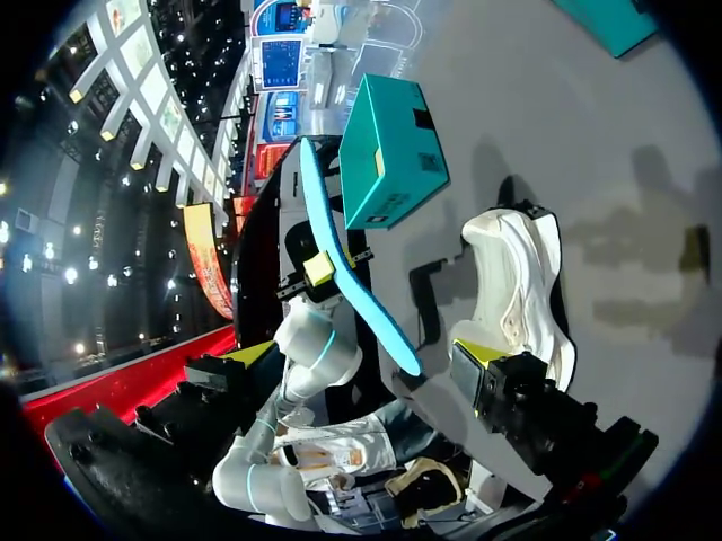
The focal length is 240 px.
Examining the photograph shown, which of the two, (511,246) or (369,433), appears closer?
(511,246)

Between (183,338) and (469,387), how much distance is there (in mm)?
7455

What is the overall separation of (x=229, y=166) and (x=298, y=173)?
5236mm

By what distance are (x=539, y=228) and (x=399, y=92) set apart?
0.433 metres

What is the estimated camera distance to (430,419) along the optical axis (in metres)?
0.549

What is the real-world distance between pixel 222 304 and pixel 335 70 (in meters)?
6.714

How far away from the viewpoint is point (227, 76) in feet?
17.035

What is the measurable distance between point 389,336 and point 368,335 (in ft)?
8.247

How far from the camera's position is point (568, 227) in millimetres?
211

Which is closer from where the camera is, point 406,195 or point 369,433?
point 406,195

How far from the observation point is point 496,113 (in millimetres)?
285

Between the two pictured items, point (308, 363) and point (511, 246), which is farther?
point (308, 363)

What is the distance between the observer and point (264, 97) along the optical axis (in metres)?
5.749

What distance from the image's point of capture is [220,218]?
6013 millimetres

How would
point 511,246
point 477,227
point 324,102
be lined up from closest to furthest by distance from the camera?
point 511,246, point 477,227, point 324,102

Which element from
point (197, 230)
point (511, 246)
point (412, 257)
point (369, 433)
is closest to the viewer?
point (511, 246)

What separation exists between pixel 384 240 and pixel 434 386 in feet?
1.649

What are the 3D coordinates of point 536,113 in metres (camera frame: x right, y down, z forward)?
(0.229, -0.197, 0.216)

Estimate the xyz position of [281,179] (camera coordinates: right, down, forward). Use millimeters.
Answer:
(-1015, -952, 2630)

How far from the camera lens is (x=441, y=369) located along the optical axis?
50.9cm

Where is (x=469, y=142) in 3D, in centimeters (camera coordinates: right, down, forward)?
(18.5, -20.9, 36.4)

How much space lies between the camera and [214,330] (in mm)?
5748

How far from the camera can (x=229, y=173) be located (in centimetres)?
619.8
